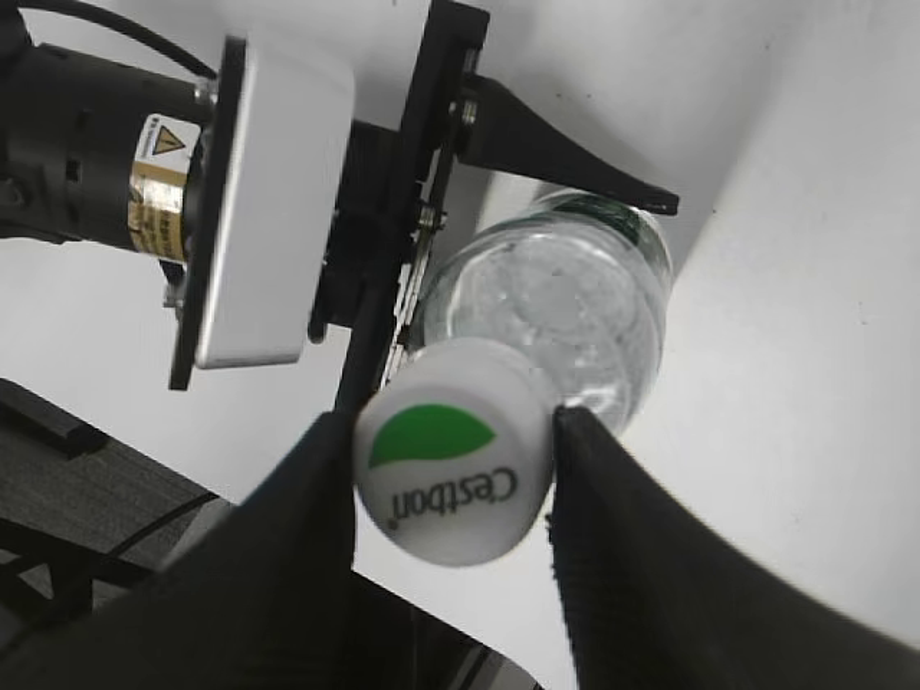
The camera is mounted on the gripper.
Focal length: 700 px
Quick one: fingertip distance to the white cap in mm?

roughly 15 mm

